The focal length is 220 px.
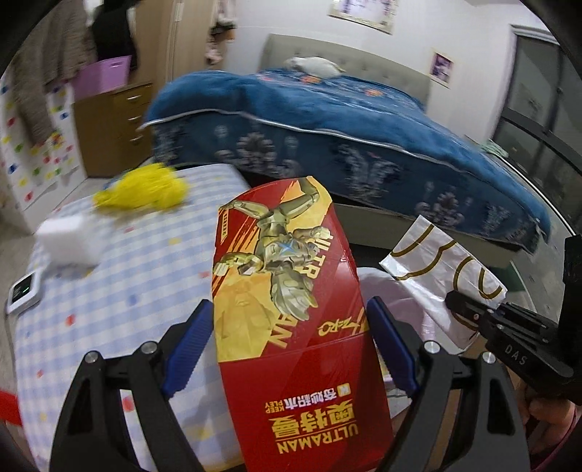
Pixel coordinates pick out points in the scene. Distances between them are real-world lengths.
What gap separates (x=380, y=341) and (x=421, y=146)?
57.9cm

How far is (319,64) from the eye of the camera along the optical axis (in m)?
1.477

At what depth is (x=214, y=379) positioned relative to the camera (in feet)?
0.543

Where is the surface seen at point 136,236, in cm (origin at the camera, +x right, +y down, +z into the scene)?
(-22.1, -1.3, 26.8)

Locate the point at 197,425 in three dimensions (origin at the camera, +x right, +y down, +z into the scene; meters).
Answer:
(-0.078, 0.151, 0.130)

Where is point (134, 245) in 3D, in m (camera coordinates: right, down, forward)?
(-0.216, 0.000, 0.256)

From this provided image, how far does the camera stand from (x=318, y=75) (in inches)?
60.73

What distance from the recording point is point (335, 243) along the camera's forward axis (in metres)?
0.129

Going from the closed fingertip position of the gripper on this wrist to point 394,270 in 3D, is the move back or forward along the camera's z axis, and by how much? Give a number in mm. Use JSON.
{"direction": "forward", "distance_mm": 67}

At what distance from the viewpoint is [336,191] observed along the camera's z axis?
60.0 cm

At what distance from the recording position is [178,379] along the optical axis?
0.207 ft

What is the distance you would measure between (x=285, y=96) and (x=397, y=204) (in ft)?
1.424

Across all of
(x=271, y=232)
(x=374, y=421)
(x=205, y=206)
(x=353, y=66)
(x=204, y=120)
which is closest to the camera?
(x=374, y=421)

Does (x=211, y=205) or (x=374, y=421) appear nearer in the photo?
(x=374, y=421)

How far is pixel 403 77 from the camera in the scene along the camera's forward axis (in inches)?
67.21

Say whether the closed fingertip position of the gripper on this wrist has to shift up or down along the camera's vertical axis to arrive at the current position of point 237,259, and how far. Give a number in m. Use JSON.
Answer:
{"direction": "up", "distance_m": 0.027}

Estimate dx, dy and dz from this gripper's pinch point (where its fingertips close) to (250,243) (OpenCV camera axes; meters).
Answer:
(-0.023, -0.036, 0.000)

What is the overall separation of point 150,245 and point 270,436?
272mm

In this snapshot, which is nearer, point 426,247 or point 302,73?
point 426,247

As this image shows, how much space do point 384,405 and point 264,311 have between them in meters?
0.080

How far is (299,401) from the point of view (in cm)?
8.5

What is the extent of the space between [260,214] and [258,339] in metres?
0.081

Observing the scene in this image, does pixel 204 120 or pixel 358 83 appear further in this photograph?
pixel 358 83

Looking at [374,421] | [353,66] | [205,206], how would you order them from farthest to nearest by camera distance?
1. [353,66]
2. [205,206]
3. [374,421]

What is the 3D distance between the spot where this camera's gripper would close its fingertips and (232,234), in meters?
0.056

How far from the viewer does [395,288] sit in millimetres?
495

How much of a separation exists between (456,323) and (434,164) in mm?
518
